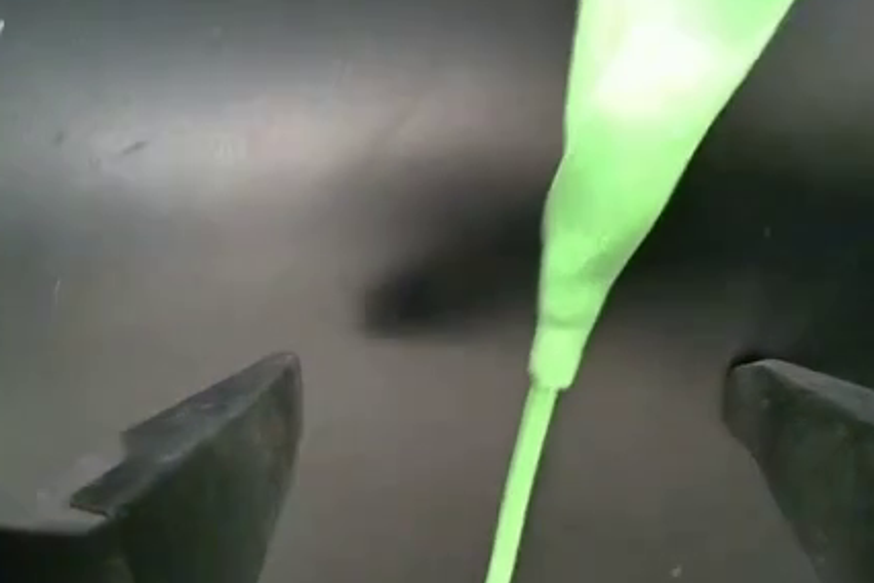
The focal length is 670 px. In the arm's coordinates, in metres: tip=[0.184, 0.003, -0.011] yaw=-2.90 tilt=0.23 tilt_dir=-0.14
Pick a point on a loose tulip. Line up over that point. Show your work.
Loose tulip: pixel (598, 286)
Where the gripper would land: (541, 371)
Gap right in the image ~ 0.009 m
Gap up in the image ~ 0.016 m
Image right, in the arm's axes = (cos(yaw), sin(yaw)) = (cos(-2.90), sin(-2.90)) = (-0.971, -0.239)
Image up, in the arm's axes = (-sin(yaw), cos(yaw)) = (0.239, -0.971)
Move = gap right * image right + gap up * image up = 0.009 * (-0.971, -0.239) + 0.016 * (0.239, -0.971) = (-0.005, -0.018) m
Target = tip + move = (0.184, 0.003) + (-0.005, -0.018) = (0.179, -0.015) m
Length of the move = sqrt((-0.005)**2 + (-0.018)**2) = 0.019 m
Lined up already (within 0.02 m)? 0.019 < 0.02, so yes
